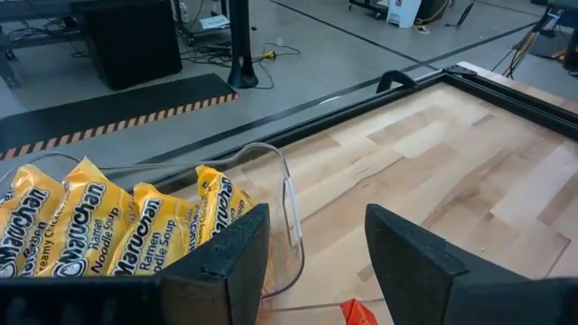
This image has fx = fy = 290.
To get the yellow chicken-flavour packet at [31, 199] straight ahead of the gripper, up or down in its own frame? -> down
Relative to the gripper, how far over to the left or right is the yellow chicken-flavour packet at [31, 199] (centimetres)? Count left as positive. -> 24
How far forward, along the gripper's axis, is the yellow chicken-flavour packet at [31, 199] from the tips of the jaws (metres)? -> 0.13
